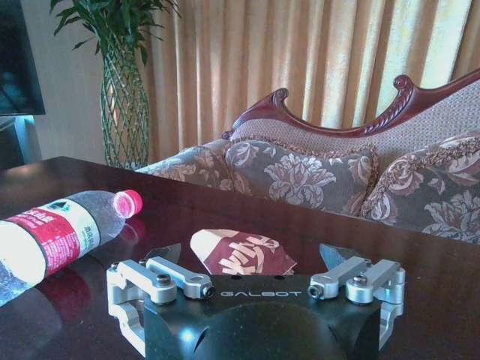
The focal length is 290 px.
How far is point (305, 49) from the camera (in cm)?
191.3
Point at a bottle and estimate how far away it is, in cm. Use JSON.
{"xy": [56, 232], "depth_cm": 25.1}
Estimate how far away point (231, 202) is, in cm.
42.1
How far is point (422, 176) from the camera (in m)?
1.096
